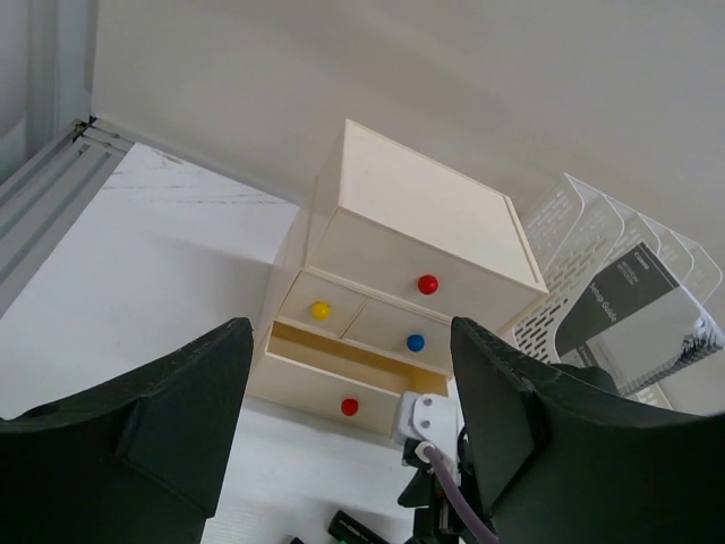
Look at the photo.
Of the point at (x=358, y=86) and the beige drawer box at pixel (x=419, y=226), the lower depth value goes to the beige drawer box at pixel (x=419, y=226).
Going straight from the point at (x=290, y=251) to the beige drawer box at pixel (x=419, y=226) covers 6.5 in.
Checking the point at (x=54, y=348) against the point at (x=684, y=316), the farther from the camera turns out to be the point at (x=684, y=316).
